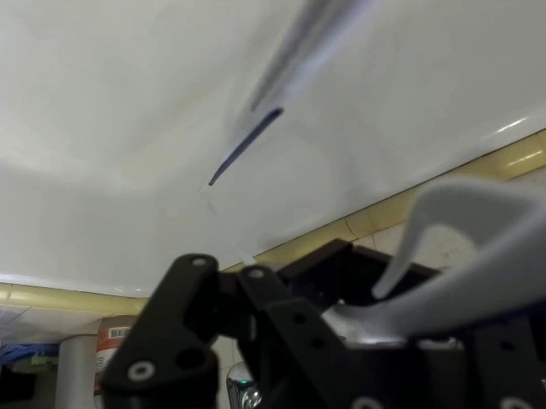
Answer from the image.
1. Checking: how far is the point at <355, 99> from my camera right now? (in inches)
16.1 in
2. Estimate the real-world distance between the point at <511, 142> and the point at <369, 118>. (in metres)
0.120 m
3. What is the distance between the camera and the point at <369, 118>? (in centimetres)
39.7 cm
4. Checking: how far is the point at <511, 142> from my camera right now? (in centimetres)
32.8 cm
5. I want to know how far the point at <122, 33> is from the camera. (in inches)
15.2 in
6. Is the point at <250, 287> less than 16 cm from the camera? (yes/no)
Yes
